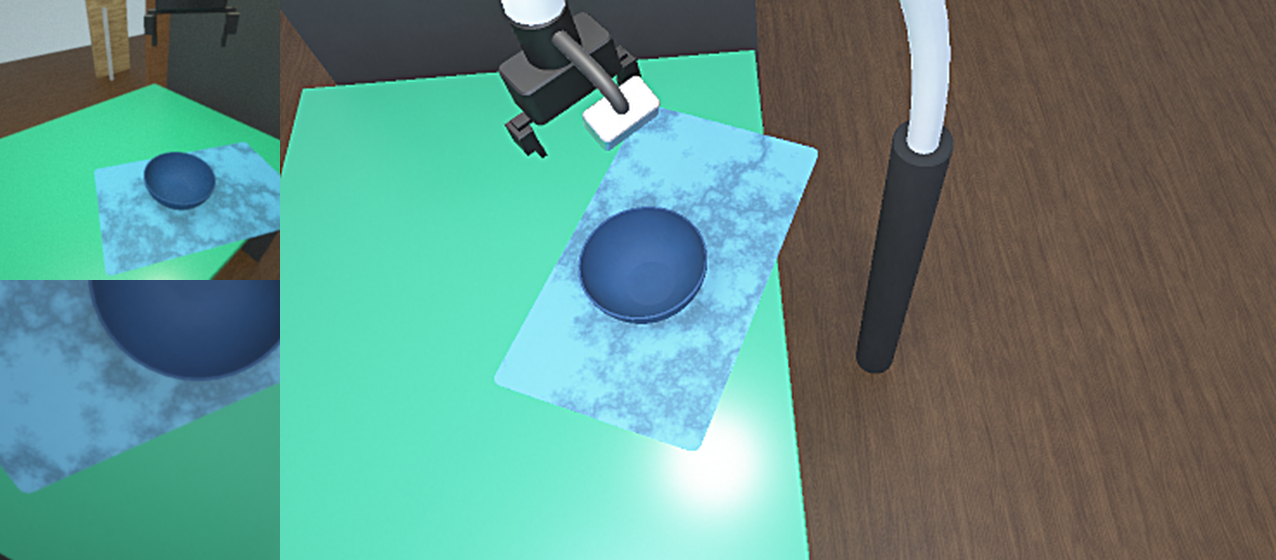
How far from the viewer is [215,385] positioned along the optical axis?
476 mm

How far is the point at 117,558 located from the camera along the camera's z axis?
1.983 feet

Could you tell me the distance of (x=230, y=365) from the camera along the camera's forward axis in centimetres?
40.6

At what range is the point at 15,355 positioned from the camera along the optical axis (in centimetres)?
49.0

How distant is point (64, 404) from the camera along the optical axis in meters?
0.510

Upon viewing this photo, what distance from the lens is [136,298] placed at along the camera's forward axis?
1.389 feet
